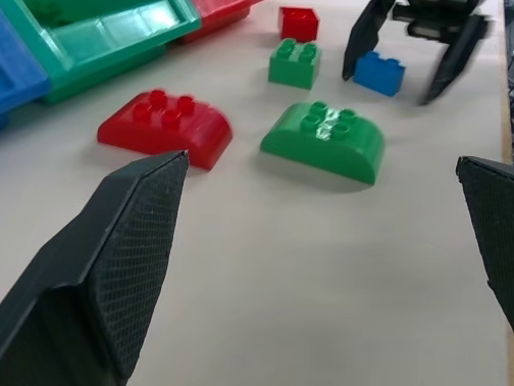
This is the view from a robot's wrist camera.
Operator: Suppose the image is rotated 180 degrees. Which of the red block at pixel [156, 123] or the small green block at pixel [294, 64] would end up nearer the bottom edge?
Robot: The small green block.
Operator: Cropping away the half of the image with the green bin at pixel [97, 20], which half would be kept, right or left?
Robot: Right.
Operator: Suppose the planner mirrors the frame horizontally. Which side, right or left, holds the red block at pixel [156, 123]?
Robot: Right.
Operator: Sweeping across the image from its right edge, which of the red block at pixel [156, 123] or the small green block at pixel [294, 64] would the gripper draw level with first?
Robot: The small green block.
